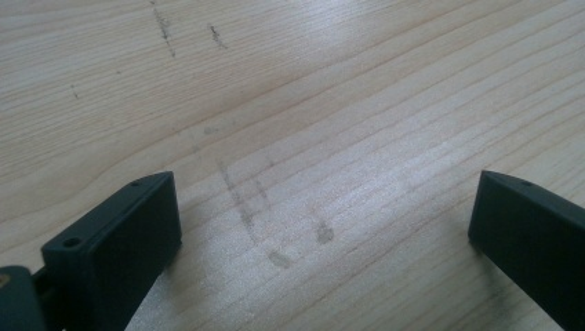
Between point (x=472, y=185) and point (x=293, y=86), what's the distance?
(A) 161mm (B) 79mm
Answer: (B) 79mm
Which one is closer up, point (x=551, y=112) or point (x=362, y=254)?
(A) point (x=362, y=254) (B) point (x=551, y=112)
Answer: (A) point (x=362, y=254)
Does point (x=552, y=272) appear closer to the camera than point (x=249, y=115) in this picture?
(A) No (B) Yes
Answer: (B) Yes
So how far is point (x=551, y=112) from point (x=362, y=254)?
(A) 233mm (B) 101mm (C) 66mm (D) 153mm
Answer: (B) 101mm
